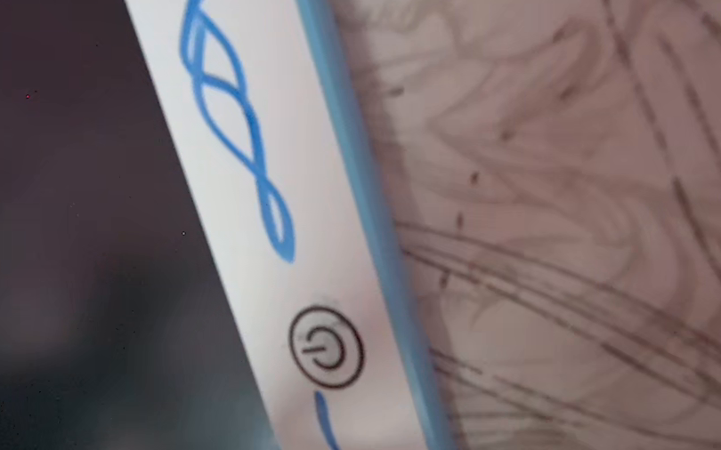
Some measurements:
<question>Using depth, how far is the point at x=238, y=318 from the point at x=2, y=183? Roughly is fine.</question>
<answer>2 inches</answer>
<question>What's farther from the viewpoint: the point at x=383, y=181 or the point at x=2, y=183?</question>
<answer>The farther one is the point at x=2, y=183.</answer>
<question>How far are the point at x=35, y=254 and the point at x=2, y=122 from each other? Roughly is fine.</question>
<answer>Somewhere around 1 inch.</answer>
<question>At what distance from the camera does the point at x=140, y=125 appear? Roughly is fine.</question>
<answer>Looks like 4 inches.</answer>
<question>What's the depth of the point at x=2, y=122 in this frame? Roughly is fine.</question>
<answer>It's roughly 4 inches from the lens.</answer>
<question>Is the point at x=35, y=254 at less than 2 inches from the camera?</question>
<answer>No.</answer>
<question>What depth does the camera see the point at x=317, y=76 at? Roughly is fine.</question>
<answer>The point at x=317, y=76 sits about 3 inches away.</answer>
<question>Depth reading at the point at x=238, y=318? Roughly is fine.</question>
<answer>4 inches, roughly.</answer>
